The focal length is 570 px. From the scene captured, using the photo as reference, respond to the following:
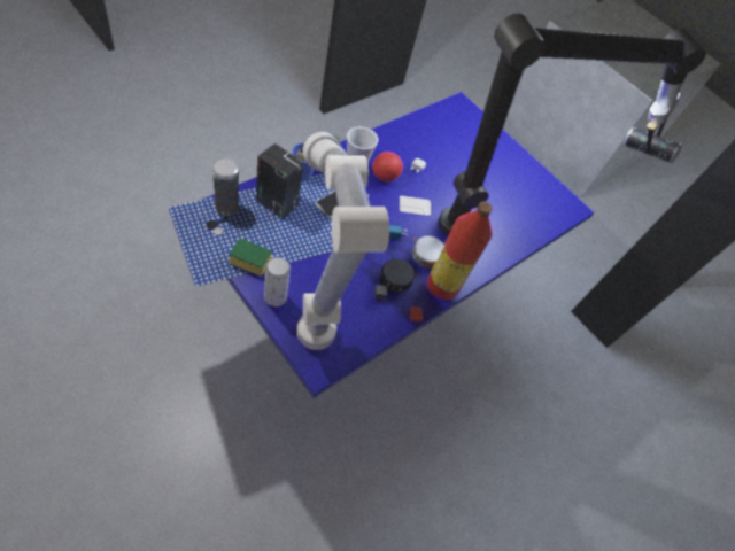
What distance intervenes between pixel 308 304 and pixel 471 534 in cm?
109.3

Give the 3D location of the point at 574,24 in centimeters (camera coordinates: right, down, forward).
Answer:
(90.6, -109.7, 250.0)

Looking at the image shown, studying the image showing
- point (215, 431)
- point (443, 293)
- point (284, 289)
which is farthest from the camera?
point (215, 431)

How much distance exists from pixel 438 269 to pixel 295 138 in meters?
1.506

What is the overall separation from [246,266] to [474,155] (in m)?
0.601

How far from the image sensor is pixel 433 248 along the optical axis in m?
1.480

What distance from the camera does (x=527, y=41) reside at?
1.042 metres

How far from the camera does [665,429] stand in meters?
2.159

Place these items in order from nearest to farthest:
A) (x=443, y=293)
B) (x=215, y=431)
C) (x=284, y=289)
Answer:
(x=284, y=289) → (x=443, y=293) → (x=215, y=431)

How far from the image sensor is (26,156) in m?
2.319

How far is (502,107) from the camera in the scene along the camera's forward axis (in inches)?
46.84

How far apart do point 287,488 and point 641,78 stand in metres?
2.104

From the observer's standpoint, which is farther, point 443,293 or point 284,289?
point 443,293

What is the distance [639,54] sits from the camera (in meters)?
1.210

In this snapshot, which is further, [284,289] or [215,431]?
[215,431]

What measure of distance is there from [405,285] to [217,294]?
0.981 m

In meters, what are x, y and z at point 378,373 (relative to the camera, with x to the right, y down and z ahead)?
(0.039, 0.357, 2.071)

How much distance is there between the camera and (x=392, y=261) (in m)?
1.434

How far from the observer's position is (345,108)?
282.9 cm

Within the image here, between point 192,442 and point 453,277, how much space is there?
40.96 inches

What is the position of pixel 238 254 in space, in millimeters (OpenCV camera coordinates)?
(-308, -50, 1355)

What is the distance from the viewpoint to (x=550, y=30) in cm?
109.5
